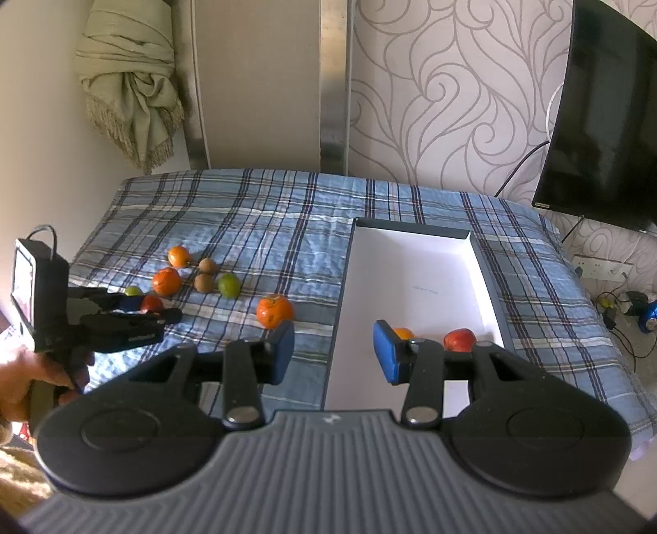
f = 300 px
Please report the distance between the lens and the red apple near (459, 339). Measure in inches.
10.7 in
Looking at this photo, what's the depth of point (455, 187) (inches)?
27.8 in
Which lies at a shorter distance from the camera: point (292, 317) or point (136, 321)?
point (136, 321)
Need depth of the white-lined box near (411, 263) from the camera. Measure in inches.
16.1 in
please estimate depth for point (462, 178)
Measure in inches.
27.0 in
